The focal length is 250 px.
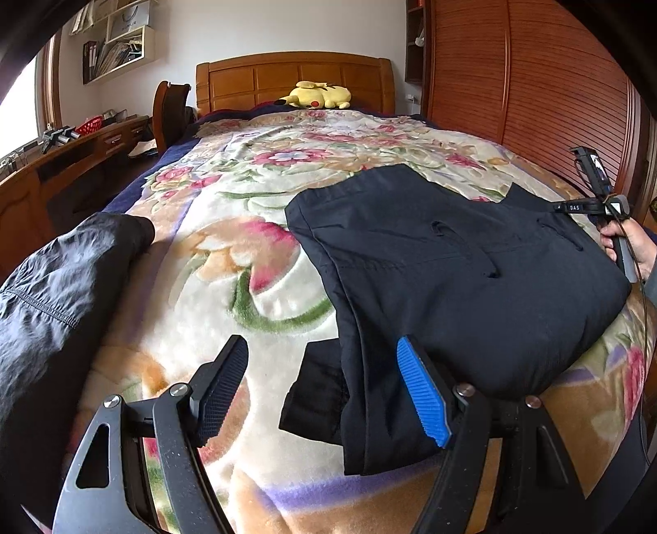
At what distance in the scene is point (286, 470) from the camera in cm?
9.9

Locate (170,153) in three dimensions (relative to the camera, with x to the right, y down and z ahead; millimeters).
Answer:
(-593, -482, 784)

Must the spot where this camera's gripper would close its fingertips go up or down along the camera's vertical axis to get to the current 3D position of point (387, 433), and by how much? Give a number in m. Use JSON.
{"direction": "down", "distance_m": 0.038}

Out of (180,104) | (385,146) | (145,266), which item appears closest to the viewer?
(145,266)

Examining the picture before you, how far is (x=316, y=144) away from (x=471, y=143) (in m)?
0.61

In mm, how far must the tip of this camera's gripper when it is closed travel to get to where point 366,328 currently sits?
31

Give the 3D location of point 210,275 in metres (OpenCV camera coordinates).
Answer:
(-0.111, -0.001, 0.237)

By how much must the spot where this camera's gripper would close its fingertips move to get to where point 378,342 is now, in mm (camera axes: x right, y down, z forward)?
(33, 3, 8)

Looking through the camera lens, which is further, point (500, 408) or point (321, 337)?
point (321, 337)

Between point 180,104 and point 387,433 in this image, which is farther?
point 180,104

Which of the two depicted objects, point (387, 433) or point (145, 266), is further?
point (145, 266)

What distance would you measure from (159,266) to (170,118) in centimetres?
108.9

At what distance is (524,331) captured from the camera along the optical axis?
0.12 m

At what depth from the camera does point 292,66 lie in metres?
1.27

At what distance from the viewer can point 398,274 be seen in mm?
182

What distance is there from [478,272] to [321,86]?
1.65 m

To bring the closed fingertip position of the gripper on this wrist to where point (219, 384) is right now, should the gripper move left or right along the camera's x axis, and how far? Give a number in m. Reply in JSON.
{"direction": "left", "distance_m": 0.036}

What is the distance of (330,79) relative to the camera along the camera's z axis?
4.500 feet

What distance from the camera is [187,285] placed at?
22.5 cm

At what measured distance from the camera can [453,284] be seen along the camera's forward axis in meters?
0.17

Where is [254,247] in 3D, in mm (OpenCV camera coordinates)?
(-74, -32, 271)

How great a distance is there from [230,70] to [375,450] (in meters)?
1.93

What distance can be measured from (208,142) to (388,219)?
980 millimetres

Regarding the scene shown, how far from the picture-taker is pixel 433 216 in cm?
23.1

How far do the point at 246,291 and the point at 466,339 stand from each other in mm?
181

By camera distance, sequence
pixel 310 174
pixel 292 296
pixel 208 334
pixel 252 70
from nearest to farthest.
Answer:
pixel 208 334 → pixel 292 296 → pixel 310 174 → pixel 252 70

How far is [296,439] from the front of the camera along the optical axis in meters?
0.12
